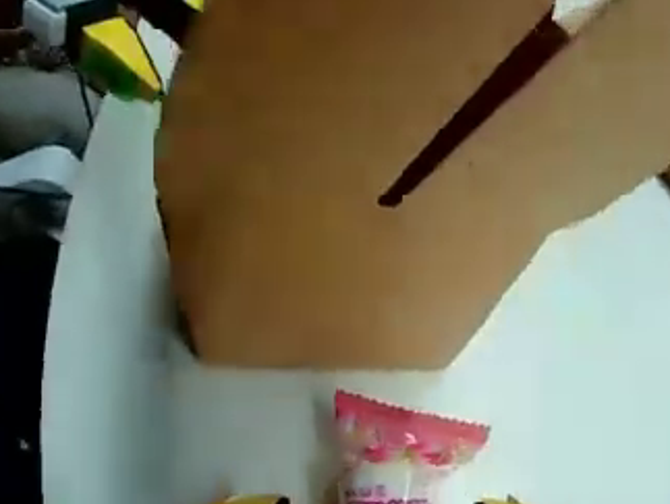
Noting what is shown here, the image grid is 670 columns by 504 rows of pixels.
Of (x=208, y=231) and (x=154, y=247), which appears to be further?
(x=154, y=247)

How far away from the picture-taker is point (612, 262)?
0.729ft

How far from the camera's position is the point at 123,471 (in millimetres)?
128

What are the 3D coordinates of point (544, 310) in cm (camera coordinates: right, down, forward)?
(10.1, 2.7, 19.3)

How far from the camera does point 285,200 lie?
95 millimetres

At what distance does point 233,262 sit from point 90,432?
0.308 feet

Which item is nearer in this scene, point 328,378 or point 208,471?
point 208,471

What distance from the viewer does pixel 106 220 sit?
19.9 centimetres

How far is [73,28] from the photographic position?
156 millimetres

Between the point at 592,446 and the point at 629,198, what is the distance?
204 mm

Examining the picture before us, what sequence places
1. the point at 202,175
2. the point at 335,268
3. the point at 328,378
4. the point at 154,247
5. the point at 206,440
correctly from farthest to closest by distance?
the point at 154,247 → the point at 328,378 → the point at 206,440 → the point at 335,268 → the point at 202,175

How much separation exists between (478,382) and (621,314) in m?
0.10

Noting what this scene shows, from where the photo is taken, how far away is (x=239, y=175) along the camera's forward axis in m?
0.09

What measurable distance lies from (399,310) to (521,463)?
8.3cm

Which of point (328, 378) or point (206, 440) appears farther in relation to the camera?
point (328, 378)

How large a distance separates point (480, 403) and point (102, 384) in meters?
0.15

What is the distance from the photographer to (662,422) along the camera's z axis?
0.16 metres

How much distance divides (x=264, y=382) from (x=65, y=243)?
124 millimetres

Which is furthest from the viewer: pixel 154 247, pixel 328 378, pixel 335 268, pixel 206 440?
pixel 154 247

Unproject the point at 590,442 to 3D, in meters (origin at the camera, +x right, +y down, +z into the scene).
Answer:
(0.108, 0.080, 0.150)

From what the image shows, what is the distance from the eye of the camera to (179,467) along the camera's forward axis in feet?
0.43

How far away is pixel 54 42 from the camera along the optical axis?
16.0 centimetres

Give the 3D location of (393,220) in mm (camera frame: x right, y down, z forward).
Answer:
(13, -7, 100)
